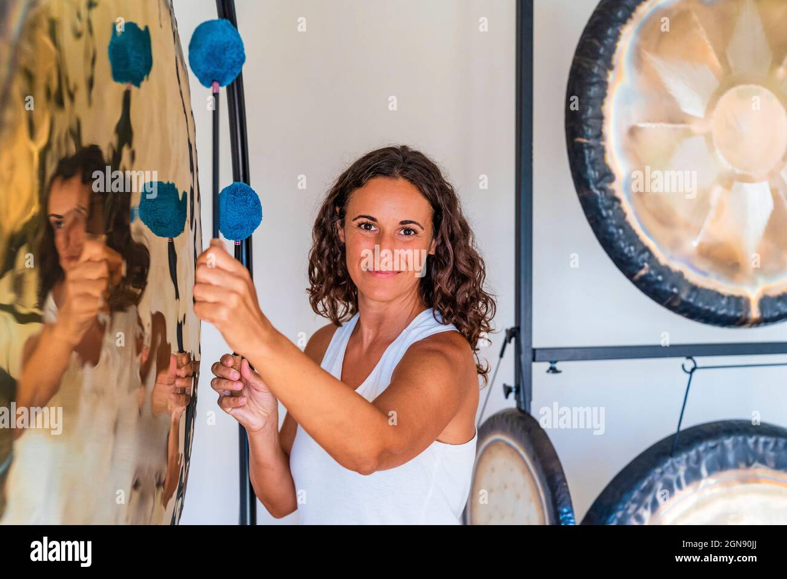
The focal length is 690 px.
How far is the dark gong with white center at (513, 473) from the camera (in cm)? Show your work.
Edge pixels: (516, 408), (516, 525)
Actual span ≈ 25.0 cm
Span in the image = 525 − 408 = 117 px
Depth = focal length × actual span / span in the image = 690 × 25.0 / 117 = 147.4 cm
